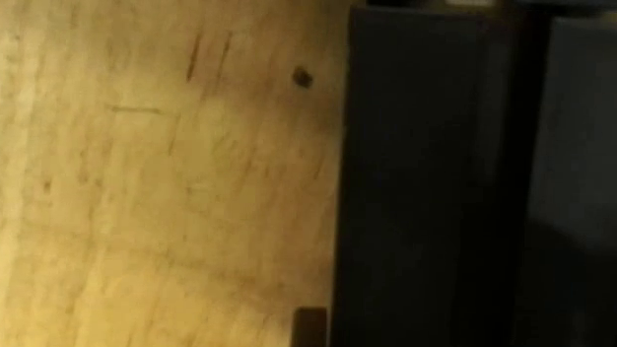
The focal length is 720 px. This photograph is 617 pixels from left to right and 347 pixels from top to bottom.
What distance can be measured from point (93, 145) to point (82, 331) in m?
0.054

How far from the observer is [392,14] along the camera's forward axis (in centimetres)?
13.0

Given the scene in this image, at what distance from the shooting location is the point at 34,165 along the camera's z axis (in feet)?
0.572

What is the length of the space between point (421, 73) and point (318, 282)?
7.6 cm

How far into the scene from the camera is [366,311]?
14.3 centimetres

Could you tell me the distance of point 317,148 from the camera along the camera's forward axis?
0.173m

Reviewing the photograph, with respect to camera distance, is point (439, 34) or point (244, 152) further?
point (244, 152)

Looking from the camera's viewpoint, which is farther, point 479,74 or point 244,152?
point 244,152

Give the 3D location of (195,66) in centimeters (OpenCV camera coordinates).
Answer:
(-2.5, -2.3, 16.5)

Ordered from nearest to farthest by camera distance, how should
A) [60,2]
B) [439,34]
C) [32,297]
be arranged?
1. [439,34]
2. [60,2]
3. [32,297]

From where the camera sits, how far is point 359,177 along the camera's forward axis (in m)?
0.138

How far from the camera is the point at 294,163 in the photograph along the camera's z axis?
175 mm

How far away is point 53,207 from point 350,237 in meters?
0.080

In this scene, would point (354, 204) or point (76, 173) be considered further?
point (76, 173)

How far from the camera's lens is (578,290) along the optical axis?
14.2 centimetres

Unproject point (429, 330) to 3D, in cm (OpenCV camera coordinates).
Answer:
(2.4, 3.2, 14.2)

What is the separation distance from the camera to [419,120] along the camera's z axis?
134mm

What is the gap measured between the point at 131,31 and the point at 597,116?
0.321ft

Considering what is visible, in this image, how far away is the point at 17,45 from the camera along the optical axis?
0.163 meters

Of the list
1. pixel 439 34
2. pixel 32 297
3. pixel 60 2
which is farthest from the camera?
pixel 32 297

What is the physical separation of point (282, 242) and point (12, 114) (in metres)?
0.069

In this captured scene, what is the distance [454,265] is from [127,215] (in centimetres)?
8.4

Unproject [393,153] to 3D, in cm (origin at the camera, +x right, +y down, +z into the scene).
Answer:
(1.6, -0.4, 13.6)
